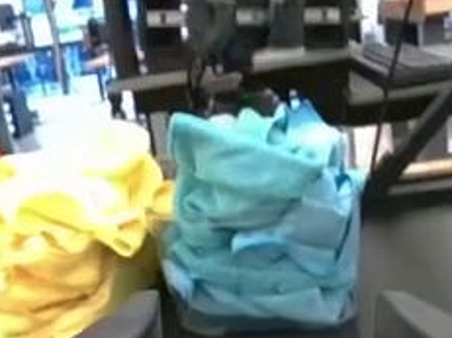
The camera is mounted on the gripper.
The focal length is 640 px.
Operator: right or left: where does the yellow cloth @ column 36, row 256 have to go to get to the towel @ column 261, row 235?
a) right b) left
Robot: a) right
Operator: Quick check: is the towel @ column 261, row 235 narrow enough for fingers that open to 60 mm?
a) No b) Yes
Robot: a) No
